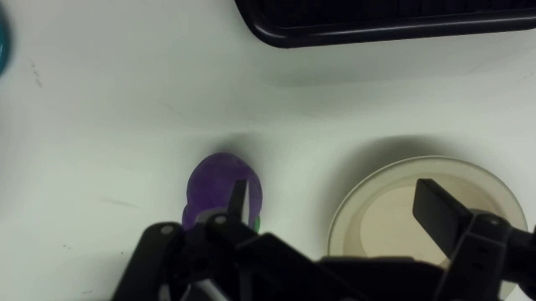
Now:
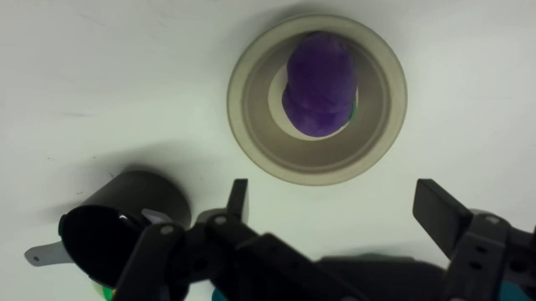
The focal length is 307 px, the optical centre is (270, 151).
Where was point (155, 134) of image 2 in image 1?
hidden
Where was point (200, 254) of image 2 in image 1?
on the gripper
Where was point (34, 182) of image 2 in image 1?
[35, 272]
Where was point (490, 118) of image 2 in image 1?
out of view
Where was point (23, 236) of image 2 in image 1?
out of view
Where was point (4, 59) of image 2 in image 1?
[58, 135]
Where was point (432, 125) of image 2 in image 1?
hidden
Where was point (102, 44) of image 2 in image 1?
[177, 139]
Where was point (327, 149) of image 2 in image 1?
hidden
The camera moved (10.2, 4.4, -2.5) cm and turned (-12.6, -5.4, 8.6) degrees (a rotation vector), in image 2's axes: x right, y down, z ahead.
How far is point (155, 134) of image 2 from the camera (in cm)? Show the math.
Match in image 1: hidden, so can't triangulate
Depth by eye ≈ 34.3 cm
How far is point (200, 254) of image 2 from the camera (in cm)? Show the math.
Match in image 1: it moves with the camera, so can't triangulate
Depth by eye ≈ 11.4 cm
